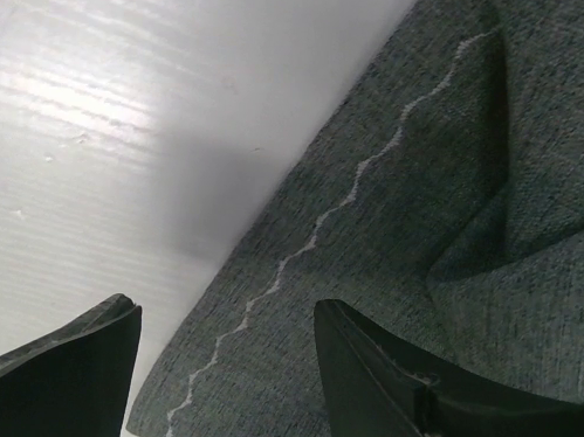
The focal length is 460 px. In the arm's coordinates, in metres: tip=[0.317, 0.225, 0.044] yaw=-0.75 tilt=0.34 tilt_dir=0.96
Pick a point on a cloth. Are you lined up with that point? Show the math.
Cloth: at (445, 207)
Spot straight below the gripper: (233, 261)
Offset right in the image ≈ 0.073 m
Offset up in the image ≈ 0.026 m
Image right, in the arm's axes = (cos(yaw), sin(yaw)) = (cos(-0.75), sin(-0.75)) = (0.732, -0.682)
Image up, in the arm's axes = (-sin(yaw), cos(yaw)) = (0.682, 0.732)
Move = offset right · image right + offset up · image up = 0.073 · (0.732, -0.682) + 0.026 · (0.682, 0.732) = (0.071, -0.031) m
Goal = tip + move = (0.317, 0.225) + (0.071, -0.031) = (0.388, 0.194) m
Length of the move = √(0.071² + (-0.031)²) = 0.077 m
Lined up (within 0.02 m)? 0.077 ≥ 0.02, so no
